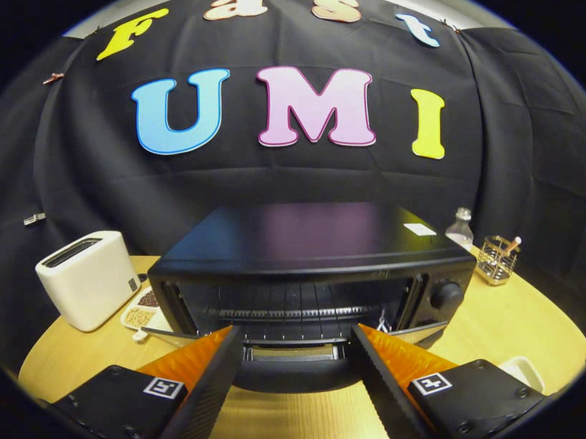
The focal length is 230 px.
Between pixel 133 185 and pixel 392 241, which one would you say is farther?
pixel 133 185

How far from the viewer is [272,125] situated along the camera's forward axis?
1.993ft

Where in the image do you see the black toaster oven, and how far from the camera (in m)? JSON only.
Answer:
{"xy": [315, 245], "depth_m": 0.228}

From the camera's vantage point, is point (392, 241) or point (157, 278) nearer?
point (157, 278)

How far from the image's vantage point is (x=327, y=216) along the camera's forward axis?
0.320m

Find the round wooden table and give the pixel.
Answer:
[494,320]

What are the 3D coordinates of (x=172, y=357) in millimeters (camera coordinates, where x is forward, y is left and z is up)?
(87, 62, -79)

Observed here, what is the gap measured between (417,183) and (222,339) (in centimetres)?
77.9

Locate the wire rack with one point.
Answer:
(286, 311)

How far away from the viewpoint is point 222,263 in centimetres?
19.8

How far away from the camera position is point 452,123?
651 millimetres

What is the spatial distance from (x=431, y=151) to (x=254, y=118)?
59.2 cm

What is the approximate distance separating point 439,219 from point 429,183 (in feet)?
0.540

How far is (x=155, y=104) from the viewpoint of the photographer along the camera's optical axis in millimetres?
538

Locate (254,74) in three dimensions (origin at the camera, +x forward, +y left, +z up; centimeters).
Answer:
(55.5, 11.2, 49.3)

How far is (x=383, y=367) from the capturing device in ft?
0.266

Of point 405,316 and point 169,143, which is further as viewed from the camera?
point 169,143

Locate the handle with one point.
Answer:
(294, 352)

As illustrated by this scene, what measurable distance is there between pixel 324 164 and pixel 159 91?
1.922 feet

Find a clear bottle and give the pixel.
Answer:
(460,228)

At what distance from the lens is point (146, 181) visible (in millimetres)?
607

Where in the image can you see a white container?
(523,371)

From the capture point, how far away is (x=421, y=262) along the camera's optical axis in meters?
0.187
